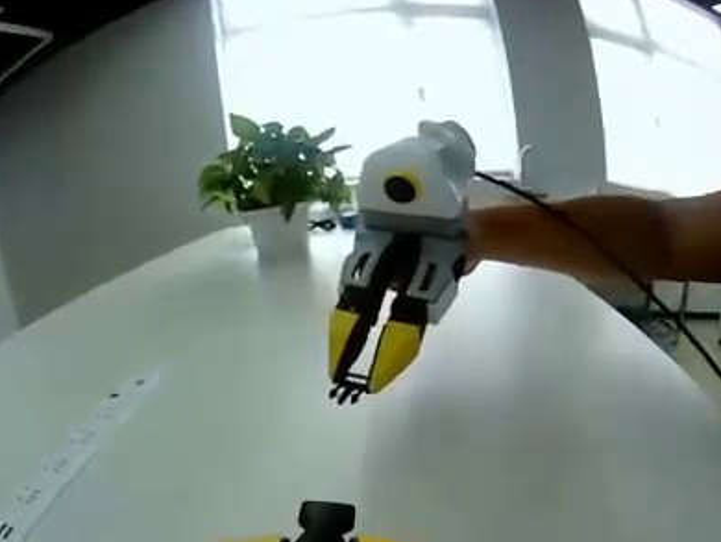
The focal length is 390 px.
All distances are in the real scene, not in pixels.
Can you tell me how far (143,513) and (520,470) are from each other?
0.256 metres

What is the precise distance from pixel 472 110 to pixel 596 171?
0.857 metres

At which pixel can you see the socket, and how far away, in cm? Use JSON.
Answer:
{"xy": [324, 531], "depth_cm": 10.8}

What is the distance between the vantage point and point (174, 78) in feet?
6.913

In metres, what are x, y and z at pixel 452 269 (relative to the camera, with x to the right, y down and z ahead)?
(0.065, -0.003, 0.276)

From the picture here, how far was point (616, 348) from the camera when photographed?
37.5cm

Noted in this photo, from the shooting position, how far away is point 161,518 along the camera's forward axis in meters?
0.189

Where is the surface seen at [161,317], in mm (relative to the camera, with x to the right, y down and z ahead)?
(-333, 67, 598)

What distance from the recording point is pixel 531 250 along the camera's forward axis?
32.7cm

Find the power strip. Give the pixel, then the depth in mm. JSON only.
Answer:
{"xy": [65, 468], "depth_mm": 228}

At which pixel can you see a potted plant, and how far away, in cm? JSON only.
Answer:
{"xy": [280, 178], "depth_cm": 83.1}

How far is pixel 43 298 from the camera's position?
2.418 m

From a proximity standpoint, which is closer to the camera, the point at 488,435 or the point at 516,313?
the point at 488,435

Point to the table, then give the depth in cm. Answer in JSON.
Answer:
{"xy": [588, 502], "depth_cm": 18.3}

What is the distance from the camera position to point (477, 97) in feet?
7.201

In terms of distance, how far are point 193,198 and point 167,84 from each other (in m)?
0.816

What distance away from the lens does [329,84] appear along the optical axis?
223.7 cm

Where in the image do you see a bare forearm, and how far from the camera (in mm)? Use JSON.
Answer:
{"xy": [616, 234], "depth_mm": 288}

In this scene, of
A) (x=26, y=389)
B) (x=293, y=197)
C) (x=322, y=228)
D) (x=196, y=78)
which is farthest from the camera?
(x=196, y=78)

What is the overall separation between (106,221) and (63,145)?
72.3cm

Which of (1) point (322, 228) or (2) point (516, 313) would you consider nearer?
(2) point (516, 313)

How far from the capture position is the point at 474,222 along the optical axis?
341 millimetres
